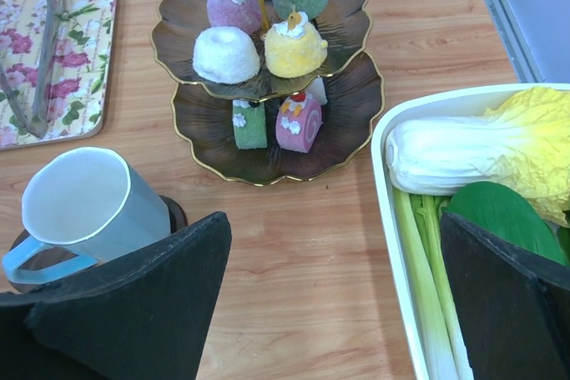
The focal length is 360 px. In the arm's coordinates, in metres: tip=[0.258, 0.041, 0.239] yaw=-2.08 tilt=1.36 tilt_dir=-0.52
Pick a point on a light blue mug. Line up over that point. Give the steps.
Light blue mug: at (95, 212)
Spot straight below the gripper: (329, 304)
Error right in the picture ≈ -0.208 m
Error up in the picture ≈ 0.067 m
Picture right, in the arm's axes = (cos(yaw), sin(yaw)) = (cos(-2.08), sin(-2.08)) = (-0.487, -0.873)
Picture up, in the arm's axes = (-sin(yaw), cos(yaw)) = (0.873, -0.487)
Move = error right × picture right + error up × picture up = -0.208 × (-0.487, -0.873) + 0.067 × (0.873, -0.487) = (0.160, 0.149) m
Target = tip + move = (0.258, 0.041) + (0.160, 0.149) = (0.418, 0.190) m
Length of the move = √(0.160² + 0.149²) = 0.219 m
Already lined up (within 0.02 m)? 0.219 ≥ 0.02, so no
